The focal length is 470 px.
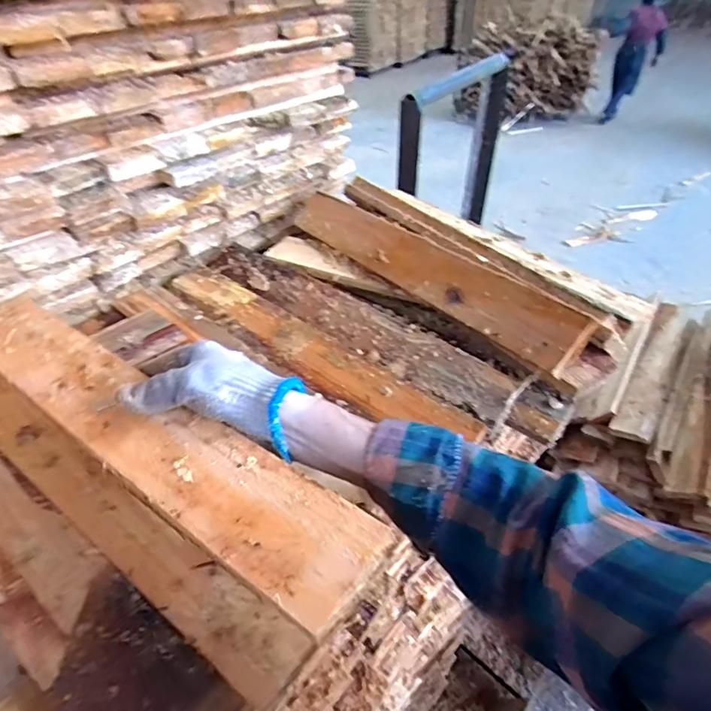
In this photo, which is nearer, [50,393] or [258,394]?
[258,394]

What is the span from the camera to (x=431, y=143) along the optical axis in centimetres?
150.4

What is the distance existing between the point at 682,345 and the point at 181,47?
134.0 cm

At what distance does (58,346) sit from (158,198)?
331 mm

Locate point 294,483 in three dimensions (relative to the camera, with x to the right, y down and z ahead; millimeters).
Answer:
(-39, 83, 307)

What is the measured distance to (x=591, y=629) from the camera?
241 millimetres

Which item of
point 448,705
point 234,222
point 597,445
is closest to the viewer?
point 234,222

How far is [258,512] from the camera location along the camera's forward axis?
292mm

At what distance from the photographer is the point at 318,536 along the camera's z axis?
278 millimetres

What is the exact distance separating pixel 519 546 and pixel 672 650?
0.100 meters

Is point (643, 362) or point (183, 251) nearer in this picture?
point (183, 251)

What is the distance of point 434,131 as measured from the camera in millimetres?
1461

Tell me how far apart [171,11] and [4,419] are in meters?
0.506

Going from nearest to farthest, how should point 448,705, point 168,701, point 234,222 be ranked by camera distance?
point 168,701
point 234,222
point 448,705

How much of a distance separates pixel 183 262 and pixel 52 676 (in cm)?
61.0

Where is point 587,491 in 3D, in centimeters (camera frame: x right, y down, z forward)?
(15.0, 8.8, 30.6)

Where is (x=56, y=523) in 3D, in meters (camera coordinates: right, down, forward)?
(-0.241, 0.136, 0.383)

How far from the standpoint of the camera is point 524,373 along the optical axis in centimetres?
56.7

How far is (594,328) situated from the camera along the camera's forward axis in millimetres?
503

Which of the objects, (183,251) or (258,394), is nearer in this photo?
(258,394)

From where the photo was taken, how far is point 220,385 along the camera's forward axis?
0.342m

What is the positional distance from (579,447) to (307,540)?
1046 mm

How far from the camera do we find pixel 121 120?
60.5 centimetres
